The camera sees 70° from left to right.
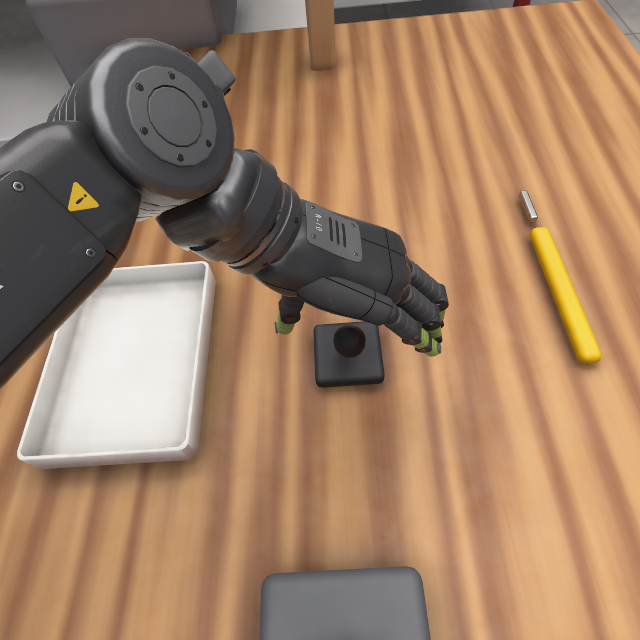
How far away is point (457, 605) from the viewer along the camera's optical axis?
0.36 metres

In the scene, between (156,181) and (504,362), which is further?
(504,362)

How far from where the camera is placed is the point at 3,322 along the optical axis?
155 millimetres

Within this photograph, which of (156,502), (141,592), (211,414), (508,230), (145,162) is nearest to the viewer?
(145,162)

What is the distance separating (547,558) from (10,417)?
0.53 m

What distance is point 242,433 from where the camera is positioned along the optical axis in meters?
0.45

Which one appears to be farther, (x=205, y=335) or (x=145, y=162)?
(x=205, y=335)

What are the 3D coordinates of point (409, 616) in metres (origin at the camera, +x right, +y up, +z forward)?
(0.062, -0.206, 0.315)

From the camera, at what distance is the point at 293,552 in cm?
38.7

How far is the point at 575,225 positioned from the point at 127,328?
54.9 cm

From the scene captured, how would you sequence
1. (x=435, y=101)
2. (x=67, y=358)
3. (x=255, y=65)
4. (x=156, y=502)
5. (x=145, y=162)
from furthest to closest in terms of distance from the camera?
(x=255, y=65)
(x=435, y=101)
(x=67, y=358)
(x=156, y=502)
(x=145, y=162)

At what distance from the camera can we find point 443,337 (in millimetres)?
488

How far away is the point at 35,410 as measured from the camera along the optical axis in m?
0.44

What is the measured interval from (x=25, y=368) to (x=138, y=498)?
0.21 meters

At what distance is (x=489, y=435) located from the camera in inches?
16.86

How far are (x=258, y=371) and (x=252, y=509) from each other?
0.14 meters

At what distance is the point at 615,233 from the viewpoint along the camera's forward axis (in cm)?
54.7

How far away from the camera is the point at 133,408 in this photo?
0.46 metres

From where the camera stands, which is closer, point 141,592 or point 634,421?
point 141,592

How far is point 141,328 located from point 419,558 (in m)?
0.37

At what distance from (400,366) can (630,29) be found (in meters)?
2.85

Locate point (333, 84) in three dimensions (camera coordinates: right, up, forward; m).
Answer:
(0.023, 0.393, 0.758)

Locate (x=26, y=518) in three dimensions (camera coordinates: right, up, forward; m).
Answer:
(-0.269, -0.182, 0.417)
